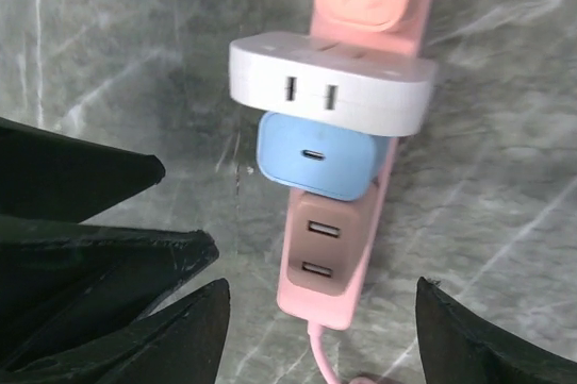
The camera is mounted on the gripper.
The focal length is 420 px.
- Would panning the wrist camera slightly left bring the pink socket strip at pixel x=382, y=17 nearer the image centre?
= no
- With y measured upward from the image's bottom edge, is the y of the pink socket strip greater than the y of the blue charger?
= yes
- In image coordinates where y increases downward, which object has the bigger y value: the wider white adapter or the pink socket strip?
= the wider white adapter
